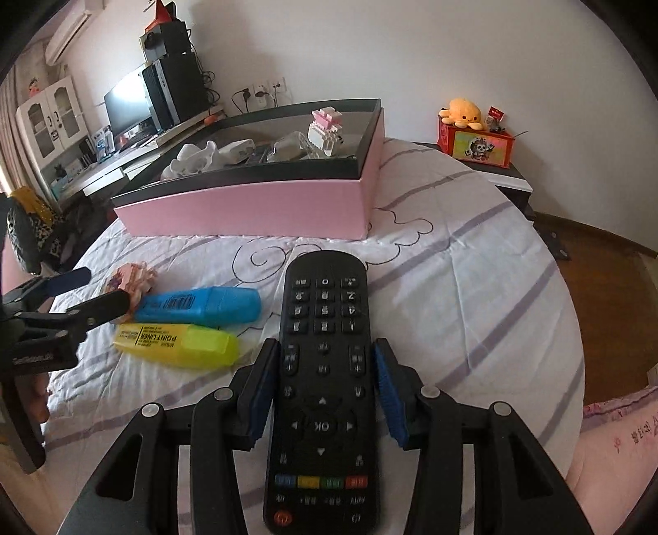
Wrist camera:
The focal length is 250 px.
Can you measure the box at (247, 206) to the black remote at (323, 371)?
approx. 128 mm
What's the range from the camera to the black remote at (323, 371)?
approx. 95 mm
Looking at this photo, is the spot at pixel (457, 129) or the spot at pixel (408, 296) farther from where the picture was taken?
the spot at pixel (457, 129)
